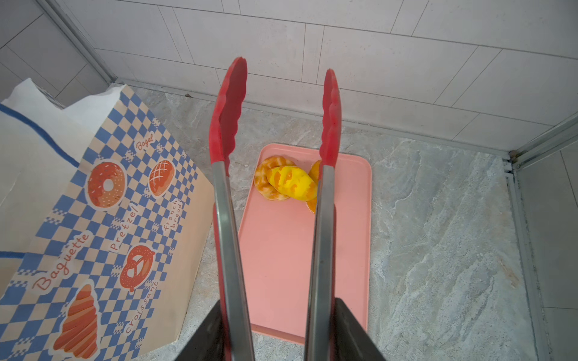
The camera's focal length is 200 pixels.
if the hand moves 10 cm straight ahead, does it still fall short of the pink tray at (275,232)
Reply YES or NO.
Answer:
YES
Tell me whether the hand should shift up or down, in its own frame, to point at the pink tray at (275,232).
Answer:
down
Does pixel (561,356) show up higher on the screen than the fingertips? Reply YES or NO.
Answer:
NO
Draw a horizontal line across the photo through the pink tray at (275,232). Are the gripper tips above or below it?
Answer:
below
